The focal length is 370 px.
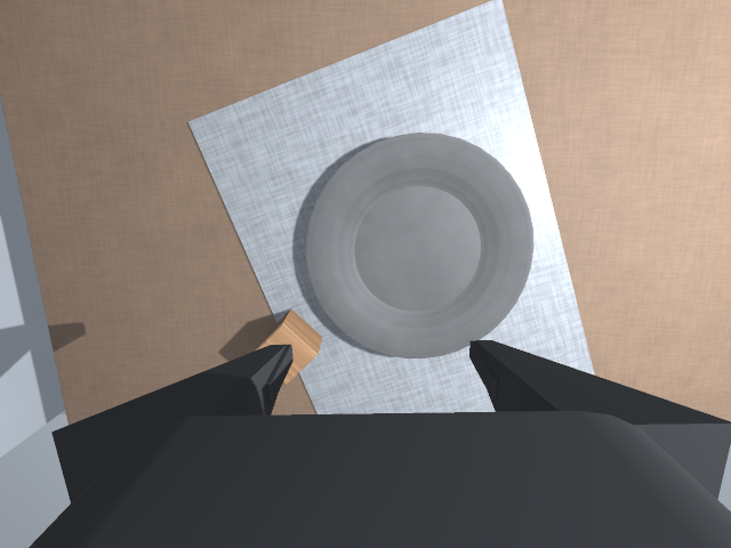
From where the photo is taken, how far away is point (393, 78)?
371mm

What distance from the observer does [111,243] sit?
1.334 feet

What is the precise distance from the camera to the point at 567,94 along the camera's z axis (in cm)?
37.9

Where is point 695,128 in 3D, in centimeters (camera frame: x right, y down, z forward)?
(34.7, -15.3, 38.7)

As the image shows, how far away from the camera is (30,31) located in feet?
1.18

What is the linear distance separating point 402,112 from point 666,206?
12.13 inches

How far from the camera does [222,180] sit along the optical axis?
1.282 ft

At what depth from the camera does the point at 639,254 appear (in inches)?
16.39

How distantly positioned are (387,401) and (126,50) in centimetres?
46.8

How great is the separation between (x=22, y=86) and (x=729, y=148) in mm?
736

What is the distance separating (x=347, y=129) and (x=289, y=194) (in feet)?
0.30

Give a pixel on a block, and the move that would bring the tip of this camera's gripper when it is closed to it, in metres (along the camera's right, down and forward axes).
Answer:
[297,337], offset (-0.076, 0.036, 0.236)

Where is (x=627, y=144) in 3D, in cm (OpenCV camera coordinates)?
(27.8, -13.7, 39.0)

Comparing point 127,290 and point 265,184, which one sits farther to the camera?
point 127,290

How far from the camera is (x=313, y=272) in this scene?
395mm

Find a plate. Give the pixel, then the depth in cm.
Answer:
(419, 246), 40.5 cm

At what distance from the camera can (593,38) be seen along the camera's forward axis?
36.8 cm
